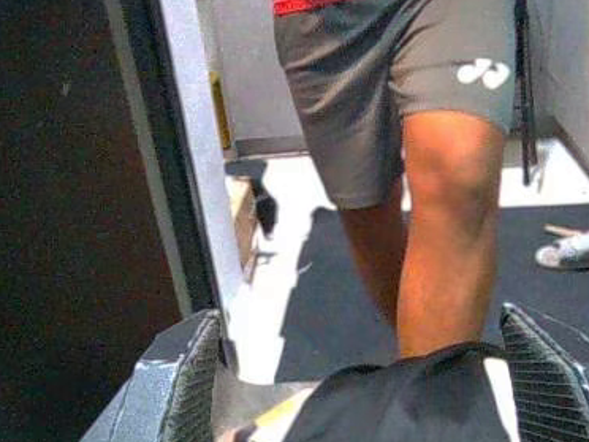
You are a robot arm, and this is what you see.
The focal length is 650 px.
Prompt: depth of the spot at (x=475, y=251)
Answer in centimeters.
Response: Around 76.2cm

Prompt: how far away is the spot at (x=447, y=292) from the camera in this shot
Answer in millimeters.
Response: Around 772mm

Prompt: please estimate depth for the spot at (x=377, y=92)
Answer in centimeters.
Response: Around 89.8cm

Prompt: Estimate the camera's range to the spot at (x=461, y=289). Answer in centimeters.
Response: Around 77.0cm

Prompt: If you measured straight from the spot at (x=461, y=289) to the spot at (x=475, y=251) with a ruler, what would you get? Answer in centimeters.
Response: Around 4.8cm

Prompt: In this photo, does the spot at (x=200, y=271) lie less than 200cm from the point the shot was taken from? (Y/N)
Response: Y

